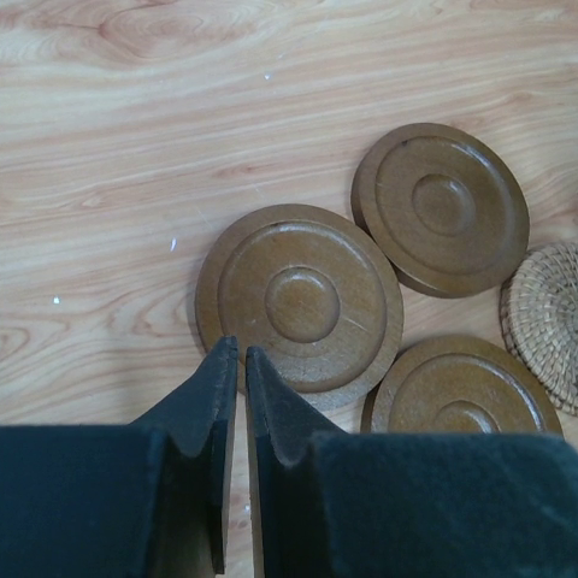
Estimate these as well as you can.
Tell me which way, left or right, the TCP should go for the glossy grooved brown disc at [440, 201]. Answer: Right, judging by the image.
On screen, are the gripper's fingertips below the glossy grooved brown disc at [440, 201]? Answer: Yes.
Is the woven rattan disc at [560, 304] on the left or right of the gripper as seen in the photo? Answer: Right!
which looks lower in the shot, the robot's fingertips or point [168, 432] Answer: In the shot, point [168, 432] appears lower than the robot's fingertips.
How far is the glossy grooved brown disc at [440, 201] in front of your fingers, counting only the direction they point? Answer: About 140 millimeters.
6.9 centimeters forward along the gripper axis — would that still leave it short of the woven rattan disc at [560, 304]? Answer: yes
